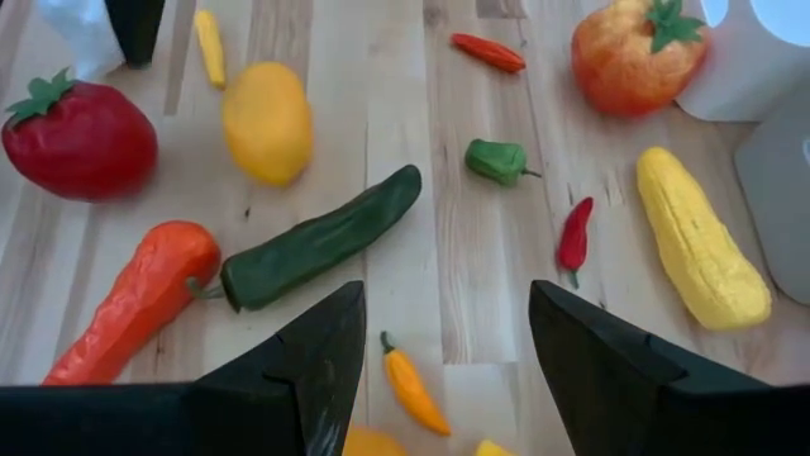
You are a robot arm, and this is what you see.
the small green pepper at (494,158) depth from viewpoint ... 26cm
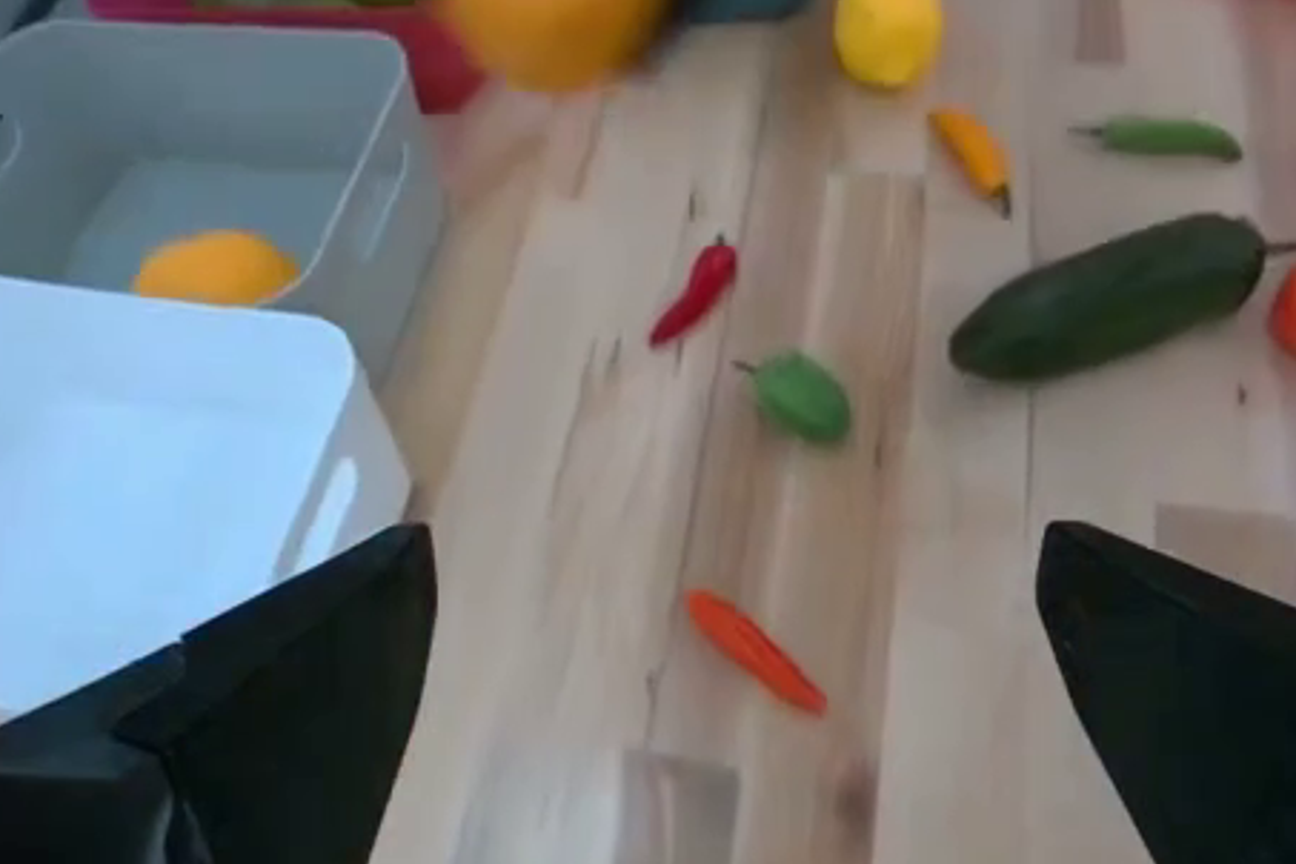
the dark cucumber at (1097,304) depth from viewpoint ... 34cm
